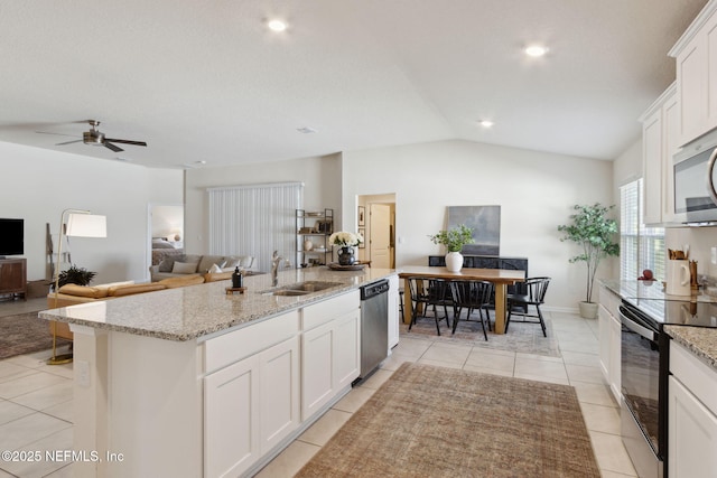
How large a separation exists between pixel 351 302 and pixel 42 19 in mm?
3120

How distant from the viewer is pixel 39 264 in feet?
23.8

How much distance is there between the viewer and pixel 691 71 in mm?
2018

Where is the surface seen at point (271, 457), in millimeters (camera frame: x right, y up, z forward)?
(-485, -1221, 2113)

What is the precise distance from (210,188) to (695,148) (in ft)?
28.6

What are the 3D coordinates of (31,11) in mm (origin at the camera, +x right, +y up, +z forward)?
(-2337, 1628, 2707)

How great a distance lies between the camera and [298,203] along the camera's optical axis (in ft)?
26.2

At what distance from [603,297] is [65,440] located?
154 inches

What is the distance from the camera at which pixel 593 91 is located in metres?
3.27

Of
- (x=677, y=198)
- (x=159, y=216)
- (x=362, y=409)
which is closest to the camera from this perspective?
(x=677, y=198)

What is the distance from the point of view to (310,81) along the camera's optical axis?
13.0ft

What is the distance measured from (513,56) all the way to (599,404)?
106 inches

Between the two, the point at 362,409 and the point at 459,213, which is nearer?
the point at 362,409

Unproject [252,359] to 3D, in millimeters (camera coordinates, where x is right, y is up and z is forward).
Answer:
(-522, -597, 1865)

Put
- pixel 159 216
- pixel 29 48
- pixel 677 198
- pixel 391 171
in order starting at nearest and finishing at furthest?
pixel 677 198 < pixel 29 48 < pixel 391 171 < pixel 159 216

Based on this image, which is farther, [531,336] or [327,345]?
[531,336]

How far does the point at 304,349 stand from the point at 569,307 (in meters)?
5.22

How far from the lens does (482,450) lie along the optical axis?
220 centimetres

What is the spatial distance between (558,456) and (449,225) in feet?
15.4

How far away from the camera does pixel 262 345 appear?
1.94 m

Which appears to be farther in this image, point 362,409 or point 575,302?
point 575,302

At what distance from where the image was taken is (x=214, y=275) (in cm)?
485

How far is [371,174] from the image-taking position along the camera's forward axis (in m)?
7.27
